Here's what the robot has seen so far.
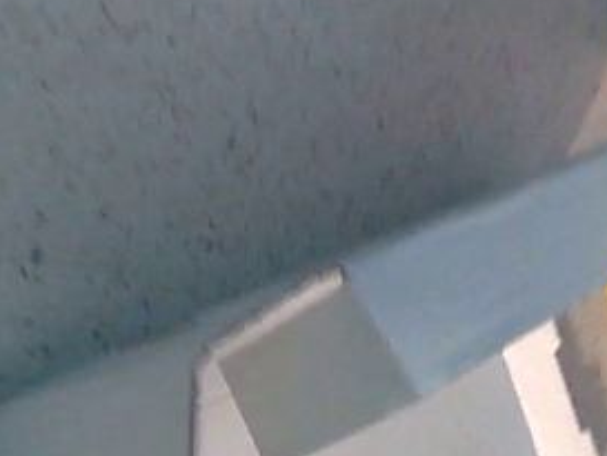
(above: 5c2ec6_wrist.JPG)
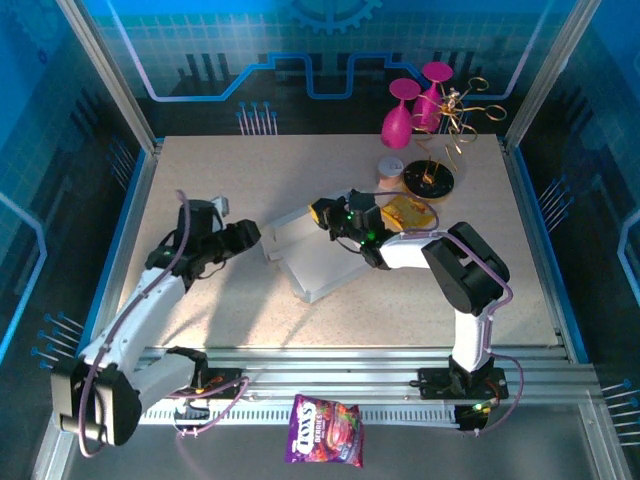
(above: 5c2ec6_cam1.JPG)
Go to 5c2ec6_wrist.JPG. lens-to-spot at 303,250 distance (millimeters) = 317
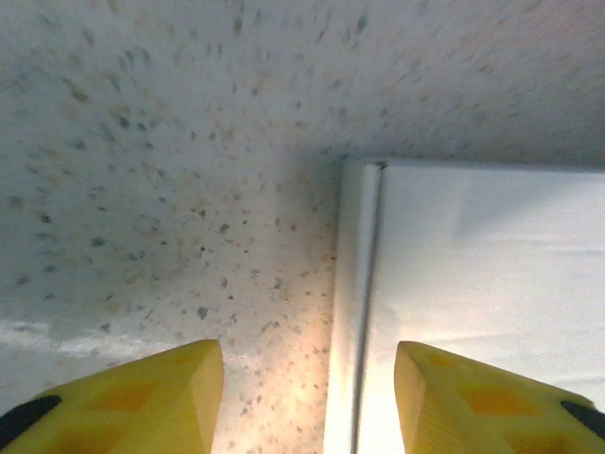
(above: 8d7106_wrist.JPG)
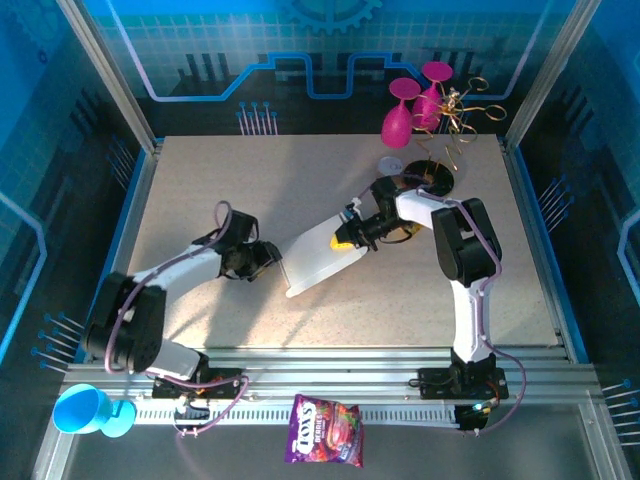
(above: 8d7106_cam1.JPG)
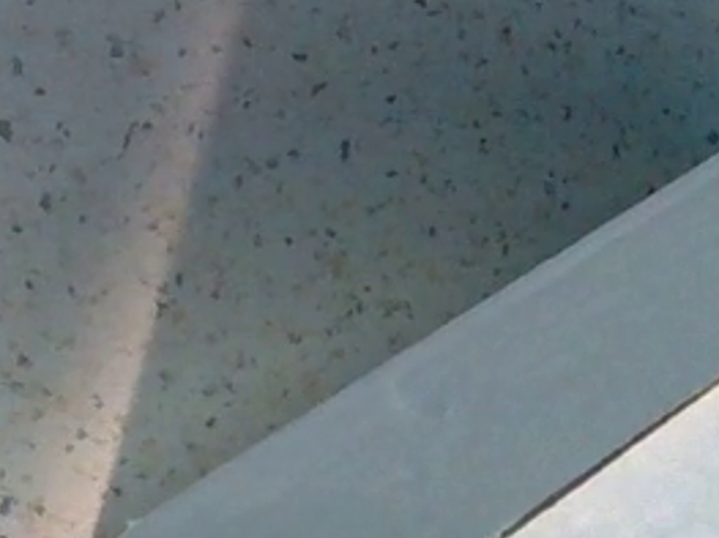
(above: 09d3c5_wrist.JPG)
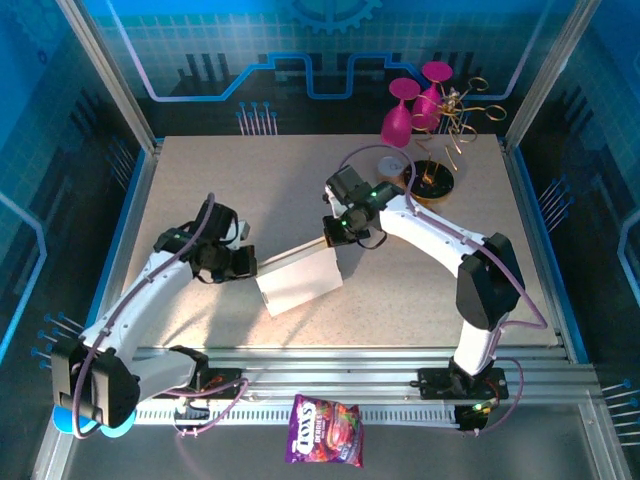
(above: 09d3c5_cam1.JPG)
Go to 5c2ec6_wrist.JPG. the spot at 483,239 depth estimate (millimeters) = 175
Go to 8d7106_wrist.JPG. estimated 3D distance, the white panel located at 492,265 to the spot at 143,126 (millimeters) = 117
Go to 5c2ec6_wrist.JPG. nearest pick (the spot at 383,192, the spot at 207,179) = spot at 207,179
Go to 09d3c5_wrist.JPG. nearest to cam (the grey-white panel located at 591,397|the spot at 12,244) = grey-white panel located at 591,397
